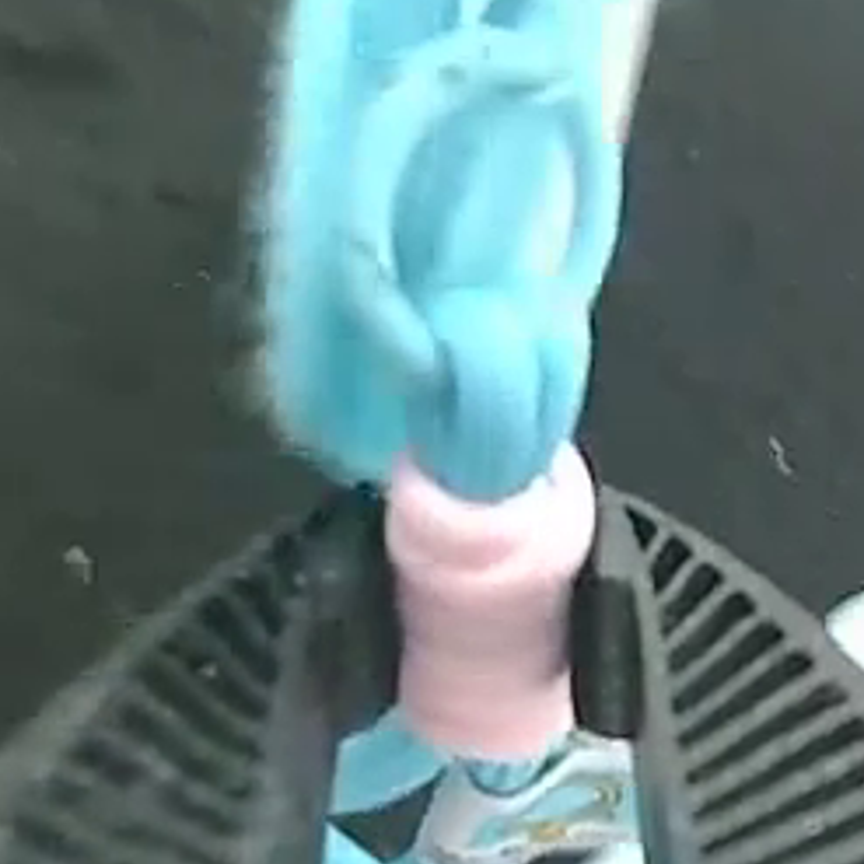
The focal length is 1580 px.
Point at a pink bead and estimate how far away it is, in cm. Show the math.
Location: (487, 603)
Endpoints: (400, 615), (567, 601)
Size in the image = sqrt((567 - 400)^2 + (615 - 601)^2) = 168 px
Real size ≈ 1.3 cm
Distance from the camera = focal length * real size / size in the image = 1580 * 1.3 / 168 = 12.2 cm
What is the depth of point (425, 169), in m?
0.12
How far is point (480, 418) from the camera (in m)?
0.12
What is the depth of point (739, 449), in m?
0.32
